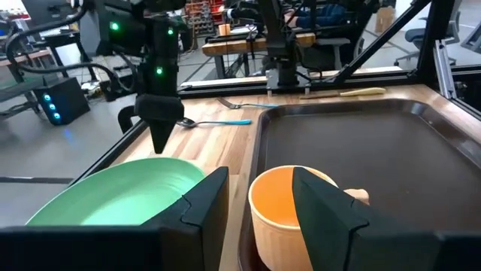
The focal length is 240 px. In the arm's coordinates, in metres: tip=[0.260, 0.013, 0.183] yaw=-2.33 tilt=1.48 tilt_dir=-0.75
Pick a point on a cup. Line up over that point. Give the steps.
Cup: at (279, 240)
Where the gripper would land: below the picture
Gap right in the picture ≈ 0.008 m
Gap up in the picture ≈ 0.056 m
Picture right, in the arm's axes = (cos(yaw), sin(yaw)) = (cos(-2.33), sin(-2.33)) = (-0.688, -0.725)
Picture up, in the arm's axes = (-sin(yaw), cos(yaw)) = (0.725, -0.688)
Move = gap right × picture right + gap up × picture up = 0.008 × (-0.688, -0.725) + 0.056 × (0.725, -0.688) = (0.035, -0.044) m
Target = tip + move = (0.260, 0.013) + (0.035, -0.044) = (0.295, -0.031) m
Distance to move = √(0.035² + (-0.044)²) = 0.056 m
Already lined up (within 0.02 m)? 0.056 ≥ 0.02, so no
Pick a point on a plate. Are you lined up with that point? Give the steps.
Plate: at (129, 191)
Where the gripper would land: below the picture
Gap right in the picture ≈ -0.222 m
Gap up in the picture ≈ 0.236 m
Picture right, in the arm's axes = (cos(yaw), sin(yaw)) = (cos(-2.33), sin(-2.33)) = (-0.688, -0.725)
Picture up, in the arm's axes = (-sin(yaw), cos(yaw)) = (0.725, -0.688)
Move = gap right × picture right + gap up × picture up = -0.222 × (-0.688, -0.725) + 0.236 × (0.725, -0.688) = (0.324, -0.001) m
Target = tip + move = (0.260, 0.013) + (0.324, -0.001) = (0.584, 0.012) m
Distance to move = √(0.324² + (-0.001)²) = 0.324 m
Lined up (within 0.02 m)? 0.324 ≥ 0.02, so no
